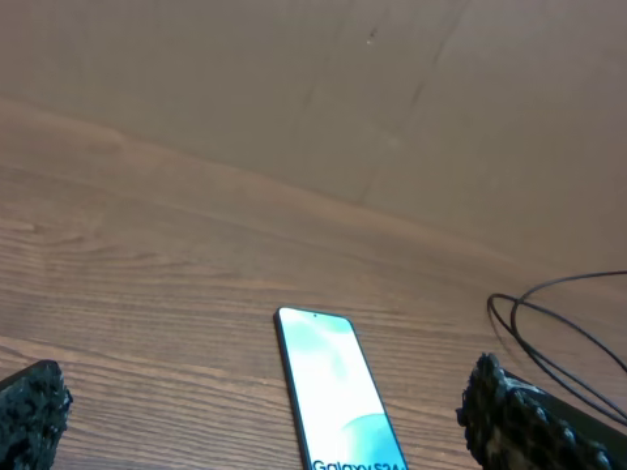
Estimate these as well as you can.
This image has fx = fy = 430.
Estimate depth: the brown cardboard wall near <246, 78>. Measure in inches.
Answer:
About 21.4 in from the camera.
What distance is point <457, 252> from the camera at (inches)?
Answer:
Somewhere near 26.5 in.
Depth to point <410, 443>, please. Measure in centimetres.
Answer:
Maybe 31.9 cm.
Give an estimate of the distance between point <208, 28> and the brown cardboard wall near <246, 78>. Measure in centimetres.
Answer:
I get 7.5 cm.
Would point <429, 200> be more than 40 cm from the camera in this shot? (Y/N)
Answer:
Y.
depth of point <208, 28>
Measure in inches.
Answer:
Somewhere near 19.8 in.
